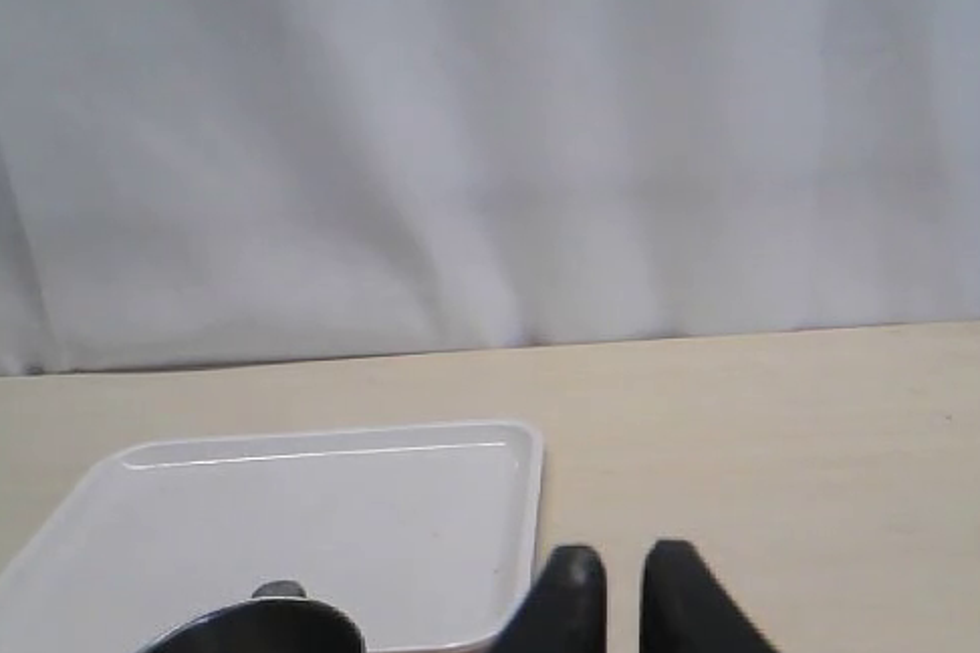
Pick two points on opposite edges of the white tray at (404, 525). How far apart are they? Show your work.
Actual span ~ 27.4 cm
Edge pixels: (7, 568), (533, 539)
Apparent span = sqrt((533 - 7)**2 + (568 - 539)**2) = 527 px
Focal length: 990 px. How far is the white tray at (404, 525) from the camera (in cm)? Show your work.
Distance from the camera = focal length * actual span / apparent span = 990 * 27.4 / 527 = 51.5 cm
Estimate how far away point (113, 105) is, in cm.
65.2
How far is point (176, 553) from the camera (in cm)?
53.1
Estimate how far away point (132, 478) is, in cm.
60.4
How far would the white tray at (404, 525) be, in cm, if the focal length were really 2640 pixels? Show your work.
Distance from the camera = focal length * actual span / apparent span = 2640 * 27.4 / 527 = 137.3 cm
